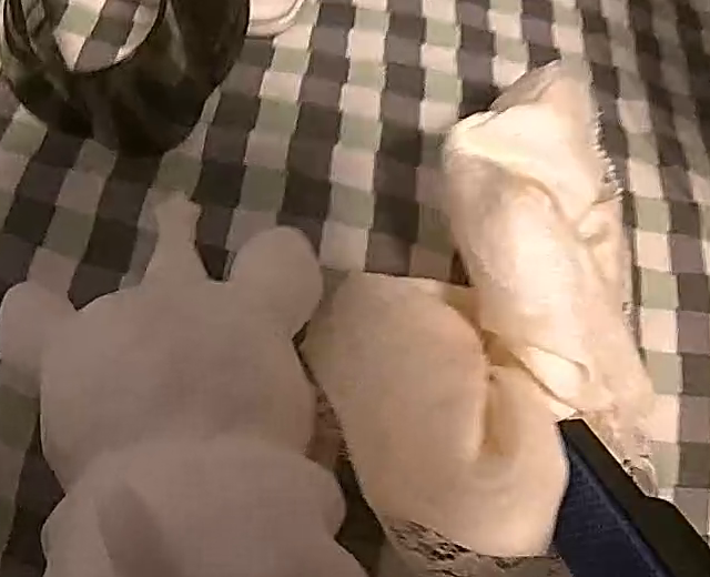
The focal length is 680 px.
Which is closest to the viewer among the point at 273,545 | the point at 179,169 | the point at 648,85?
the point at 273,545

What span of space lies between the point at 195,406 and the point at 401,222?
66 millimetres

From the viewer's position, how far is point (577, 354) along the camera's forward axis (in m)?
0.104

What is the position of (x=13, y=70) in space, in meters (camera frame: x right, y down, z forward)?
(-0.077, -0.049, 0.137)

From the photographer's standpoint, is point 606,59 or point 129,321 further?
point 606,59

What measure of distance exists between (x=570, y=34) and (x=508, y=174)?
91mm

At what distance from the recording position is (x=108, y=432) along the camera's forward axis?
92 millimetres

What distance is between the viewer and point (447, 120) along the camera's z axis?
157mm

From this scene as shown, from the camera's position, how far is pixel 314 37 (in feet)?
0.533

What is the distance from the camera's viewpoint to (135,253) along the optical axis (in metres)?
0.131

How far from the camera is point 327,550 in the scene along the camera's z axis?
9.2 centimetres

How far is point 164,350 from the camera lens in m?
0.097

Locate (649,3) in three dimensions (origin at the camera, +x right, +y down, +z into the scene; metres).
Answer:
(0.097, -0.087, 0.191)

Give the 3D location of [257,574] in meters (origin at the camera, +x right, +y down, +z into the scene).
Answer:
(-0.012, 0.039, 0.087)

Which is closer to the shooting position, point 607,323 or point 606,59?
point 607,323

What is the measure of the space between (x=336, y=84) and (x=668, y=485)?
0.118 m

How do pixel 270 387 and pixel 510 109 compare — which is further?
pixel 510 109

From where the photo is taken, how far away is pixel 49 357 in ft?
0.328

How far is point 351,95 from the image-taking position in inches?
6.14

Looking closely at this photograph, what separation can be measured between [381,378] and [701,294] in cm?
9.3

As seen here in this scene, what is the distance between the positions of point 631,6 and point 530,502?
0.162 meters

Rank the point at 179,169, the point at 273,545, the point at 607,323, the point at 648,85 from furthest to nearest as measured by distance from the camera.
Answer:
the point at 648,85 > the point at 179,169 > the point at 607,323 > the point at 273,545

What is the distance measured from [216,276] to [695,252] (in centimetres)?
11.3
